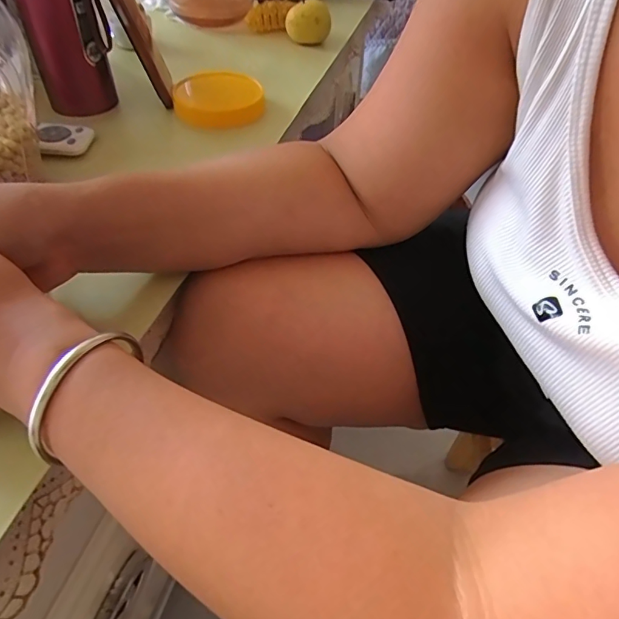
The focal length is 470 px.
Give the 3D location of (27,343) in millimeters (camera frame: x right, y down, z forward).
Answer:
(-122, 15, 202)

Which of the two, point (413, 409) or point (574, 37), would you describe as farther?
point (413, 409)

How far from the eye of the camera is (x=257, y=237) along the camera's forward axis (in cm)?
32.4

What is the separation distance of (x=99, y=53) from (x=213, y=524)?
1.555 ft

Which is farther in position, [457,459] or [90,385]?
[457,459]

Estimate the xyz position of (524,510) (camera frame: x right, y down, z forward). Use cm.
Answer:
(7.7, 7.2, 16.8)

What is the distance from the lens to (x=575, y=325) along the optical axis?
240 millimetres

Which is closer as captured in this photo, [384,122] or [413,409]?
[384,122]

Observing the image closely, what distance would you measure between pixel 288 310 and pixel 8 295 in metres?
0.170

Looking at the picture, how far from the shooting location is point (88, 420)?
18.7 centimetres

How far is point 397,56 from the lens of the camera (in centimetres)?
30.6

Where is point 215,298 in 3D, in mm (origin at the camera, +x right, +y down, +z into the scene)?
(-67, -8, 330)

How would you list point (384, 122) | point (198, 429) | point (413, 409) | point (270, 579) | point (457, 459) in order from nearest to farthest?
point (270, 579) < point (198, 429) < point (384, 122) < point (413, 409) < point (457, 459)

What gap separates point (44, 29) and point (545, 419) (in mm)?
556

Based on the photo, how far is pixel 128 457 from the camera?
0.592 ft

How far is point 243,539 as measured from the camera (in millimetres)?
163

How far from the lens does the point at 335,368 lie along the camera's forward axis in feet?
1.132

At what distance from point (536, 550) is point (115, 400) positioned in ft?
0.528

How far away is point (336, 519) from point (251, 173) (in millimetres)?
228

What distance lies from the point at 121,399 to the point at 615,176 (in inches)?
10.14

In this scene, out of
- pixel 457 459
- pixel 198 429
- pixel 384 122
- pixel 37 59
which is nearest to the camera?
pixel 198 429

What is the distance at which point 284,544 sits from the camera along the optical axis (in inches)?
6.29

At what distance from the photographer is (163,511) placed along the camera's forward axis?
17.3cm
